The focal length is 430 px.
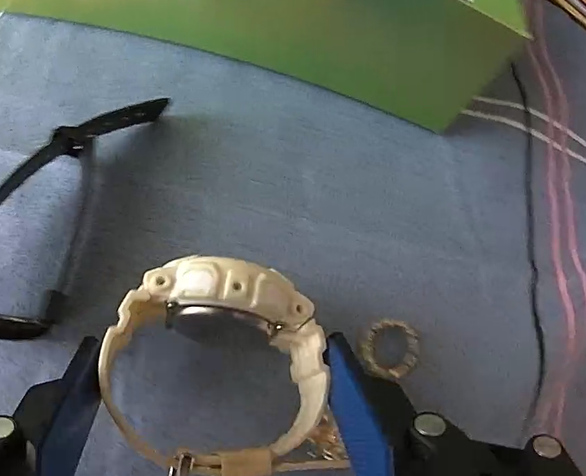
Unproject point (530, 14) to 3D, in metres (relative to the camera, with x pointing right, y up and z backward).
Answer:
(0.179, 0.155, -0.241)

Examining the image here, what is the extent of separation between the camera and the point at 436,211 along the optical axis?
0.589 feet

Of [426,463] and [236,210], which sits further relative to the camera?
[236,210]

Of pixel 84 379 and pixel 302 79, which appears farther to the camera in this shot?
pixel 302 79

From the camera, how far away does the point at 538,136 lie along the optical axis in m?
0.21

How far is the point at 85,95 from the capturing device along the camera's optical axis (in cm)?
15.8

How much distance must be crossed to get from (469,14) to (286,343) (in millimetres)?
125

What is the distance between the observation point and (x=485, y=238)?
18.2 centimetres

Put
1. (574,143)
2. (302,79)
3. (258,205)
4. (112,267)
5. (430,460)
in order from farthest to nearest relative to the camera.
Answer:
(574,143), (302,79), (258,205), (112,267), (430,460)

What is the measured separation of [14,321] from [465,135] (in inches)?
8.30

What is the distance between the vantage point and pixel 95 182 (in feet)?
0.49

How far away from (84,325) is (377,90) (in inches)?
5.93

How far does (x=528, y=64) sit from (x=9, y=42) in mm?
298

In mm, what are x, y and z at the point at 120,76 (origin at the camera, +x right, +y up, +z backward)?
(-73, 71, -164)

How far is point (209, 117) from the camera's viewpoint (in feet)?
0.55

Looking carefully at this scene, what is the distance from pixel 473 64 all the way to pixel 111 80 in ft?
0.49

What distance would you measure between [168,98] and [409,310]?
0.425 ft

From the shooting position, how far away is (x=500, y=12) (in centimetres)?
14.4

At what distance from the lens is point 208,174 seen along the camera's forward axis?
6.29 inches

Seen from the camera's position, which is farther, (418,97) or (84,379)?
(418,97)

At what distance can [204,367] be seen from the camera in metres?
0.14

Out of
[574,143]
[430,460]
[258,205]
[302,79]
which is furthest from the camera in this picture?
[574,143]

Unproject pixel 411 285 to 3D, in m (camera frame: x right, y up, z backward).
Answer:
(0.048, -0.019, -0.166)
